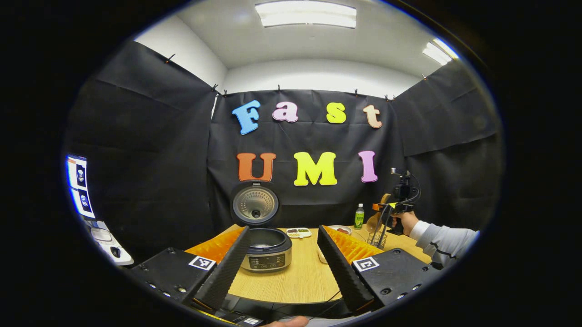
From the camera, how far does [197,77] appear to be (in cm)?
77.6

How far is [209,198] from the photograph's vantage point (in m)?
1.033

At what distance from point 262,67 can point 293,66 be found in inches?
19.42

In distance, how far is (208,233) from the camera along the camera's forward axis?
94.5 centimetres

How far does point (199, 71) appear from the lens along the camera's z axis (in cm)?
119.6

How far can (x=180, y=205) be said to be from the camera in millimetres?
754

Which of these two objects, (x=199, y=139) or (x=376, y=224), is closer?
(x=376, y=224)

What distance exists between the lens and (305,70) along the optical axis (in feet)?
5.464

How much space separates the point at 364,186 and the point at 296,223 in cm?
64.9

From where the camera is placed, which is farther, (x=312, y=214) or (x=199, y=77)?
(x=199, y=77)

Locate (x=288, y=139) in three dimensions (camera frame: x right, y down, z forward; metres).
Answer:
(-0.027, -0.242, 1.156)

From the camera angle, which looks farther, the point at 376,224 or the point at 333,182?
the point at 333,182

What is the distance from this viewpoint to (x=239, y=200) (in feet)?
1.793

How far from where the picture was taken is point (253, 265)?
35.5 cm

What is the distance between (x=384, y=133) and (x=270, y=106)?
1.084 meters

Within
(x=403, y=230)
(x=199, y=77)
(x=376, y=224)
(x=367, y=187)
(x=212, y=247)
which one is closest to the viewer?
(x=212, y=247)

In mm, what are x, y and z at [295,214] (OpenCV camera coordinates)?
(34, 421, 1058)

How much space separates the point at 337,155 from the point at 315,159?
182mm

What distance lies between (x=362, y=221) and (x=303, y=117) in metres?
1.034

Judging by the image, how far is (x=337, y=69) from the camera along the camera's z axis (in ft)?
5.252

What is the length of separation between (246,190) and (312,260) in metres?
0.446

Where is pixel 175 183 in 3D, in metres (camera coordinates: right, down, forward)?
(-0.782, 0.137, 0.741)

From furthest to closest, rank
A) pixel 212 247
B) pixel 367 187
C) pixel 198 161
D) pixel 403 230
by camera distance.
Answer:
pixel 367 187
pixel 198 161
pixel 403 230
pixel 212 247
